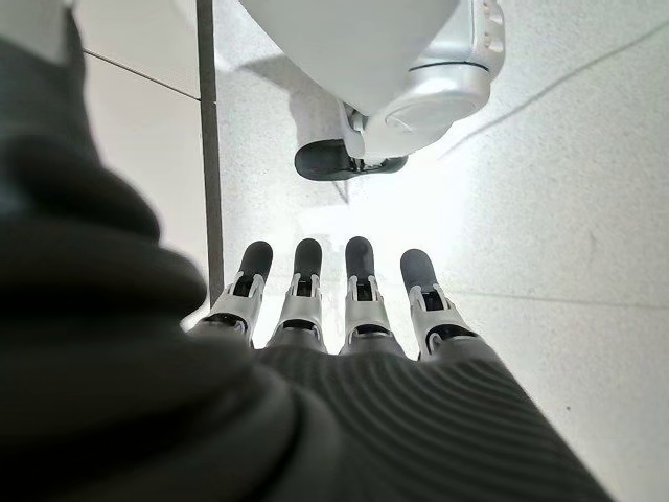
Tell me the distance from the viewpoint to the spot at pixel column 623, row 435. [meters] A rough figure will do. 0.52
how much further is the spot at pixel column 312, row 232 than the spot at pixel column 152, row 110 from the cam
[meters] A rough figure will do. 0.19
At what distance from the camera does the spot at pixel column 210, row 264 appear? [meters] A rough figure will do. 0.56
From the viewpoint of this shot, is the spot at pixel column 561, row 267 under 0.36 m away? no
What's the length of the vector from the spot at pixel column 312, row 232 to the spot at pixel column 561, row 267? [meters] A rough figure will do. 0.41
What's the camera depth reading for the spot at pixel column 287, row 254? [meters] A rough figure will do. 0.59
